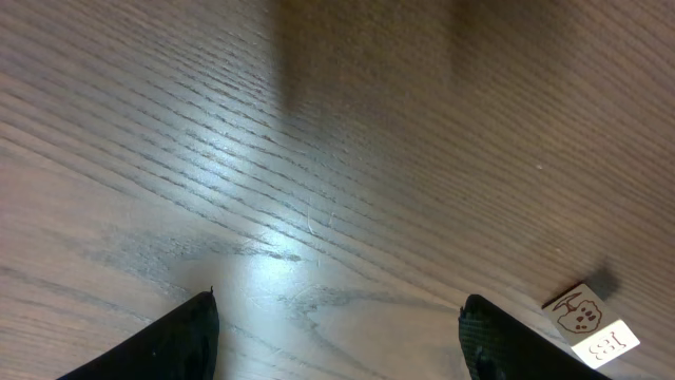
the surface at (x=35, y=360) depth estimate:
20.3 centimeters
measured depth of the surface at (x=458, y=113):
15.7 centimeters
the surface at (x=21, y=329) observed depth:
19.2 centimeters
